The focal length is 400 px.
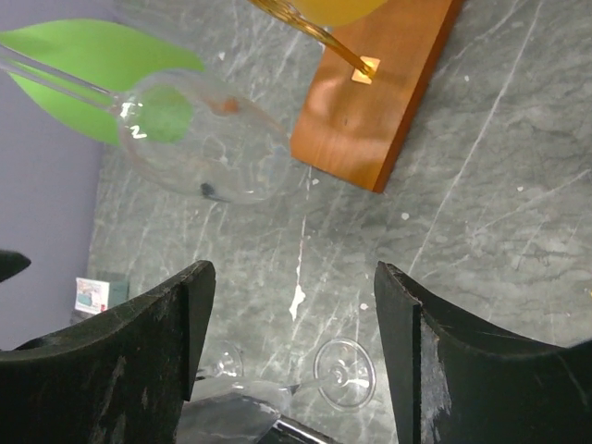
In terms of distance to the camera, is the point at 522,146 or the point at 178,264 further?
the point at 178,264

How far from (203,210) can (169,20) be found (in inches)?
13.41

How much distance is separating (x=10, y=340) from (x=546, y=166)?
821mm

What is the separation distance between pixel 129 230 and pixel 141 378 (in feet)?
2.082

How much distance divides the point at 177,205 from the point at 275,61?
9.83 inches

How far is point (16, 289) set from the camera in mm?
694

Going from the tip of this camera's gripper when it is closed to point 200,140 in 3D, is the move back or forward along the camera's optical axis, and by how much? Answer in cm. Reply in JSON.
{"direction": "forward", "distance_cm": 5.7}

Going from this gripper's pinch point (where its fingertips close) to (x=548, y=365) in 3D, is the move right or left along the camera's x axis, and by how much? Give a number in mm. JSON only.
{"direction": "right", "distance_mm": 28}

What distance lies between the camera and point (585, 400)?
0.040 metres

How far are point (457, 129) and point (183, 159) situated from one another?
0.244 meters

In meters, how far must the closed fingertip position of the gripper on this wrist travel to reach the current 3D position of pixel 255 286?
0.336

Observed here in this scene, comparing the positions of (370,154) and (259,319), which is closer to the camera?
(370,154)

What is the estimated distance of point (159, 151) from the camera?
204 mm

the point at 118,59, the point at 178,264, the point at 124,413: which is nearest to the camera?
the point at 124,413

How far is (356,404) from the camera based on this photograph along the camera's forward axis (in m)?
0.378

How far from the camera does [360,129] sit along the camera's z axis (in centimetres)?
38.2

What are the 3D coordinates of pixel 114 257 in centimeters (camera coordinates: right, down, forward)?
(-31.1, 6.1, 69.7)

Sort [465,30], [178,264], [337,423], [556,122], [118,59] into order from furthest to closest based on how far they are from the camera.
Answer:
1. [178,264]
2. [337,423]
3. [465,30]
4. [556,122]
5. [118,59]

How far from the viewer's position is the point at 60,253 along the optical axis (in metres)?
0.741

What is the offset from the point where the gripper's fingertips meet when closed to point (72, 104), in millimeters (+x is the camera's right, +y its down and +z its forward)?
(-140, -92, 105)

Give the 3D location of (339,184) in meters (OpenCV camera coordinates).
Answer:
(0.045, -0.039, 0.416)

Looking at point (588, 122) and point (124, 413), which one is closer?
point (124, 413)

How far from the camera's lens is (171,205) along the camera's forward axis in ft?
1.980

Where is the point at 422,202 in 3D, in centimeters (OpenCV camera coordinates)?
(11.3, -1.8, 35.6)

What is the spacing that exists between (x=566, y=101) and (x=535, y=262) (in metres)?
0.123

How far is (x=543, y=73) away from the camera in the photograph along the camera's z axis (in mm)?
304

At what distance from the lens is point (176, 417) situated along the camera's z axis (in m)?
0.108
